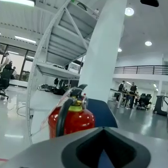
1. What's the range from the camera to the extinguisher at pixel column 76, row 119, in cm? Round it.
15 cm.
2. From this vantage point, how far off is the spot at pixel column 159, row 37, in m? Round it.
2.71 m, roughly.
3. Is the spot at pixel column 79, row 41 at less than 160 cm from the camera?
yes
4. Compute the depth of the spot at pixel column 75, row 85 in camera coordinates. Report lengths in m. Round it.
Roughly 1.74 m from the viewpoint.
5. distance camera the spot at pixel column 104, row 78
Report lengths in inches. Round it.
Approximately 26 in.
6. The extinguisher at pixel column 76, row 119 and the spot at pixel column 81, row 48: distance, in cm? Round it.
My estimate is 108 cm.
